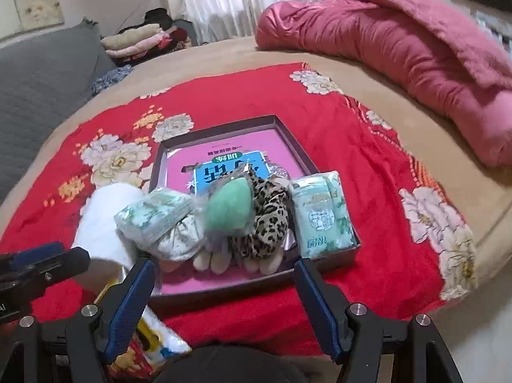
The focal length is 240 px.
**Question:** Moving the pale tissue pack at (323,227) only sideways to close the gap with the green sponge, does it go right or left?
a: left
b: right
**Answer:** a

**Question:** In the camera's image, would moving the pale tissue pack straight to the left head it toward the green sponge?
a: no
b: yes
**Answer:** b

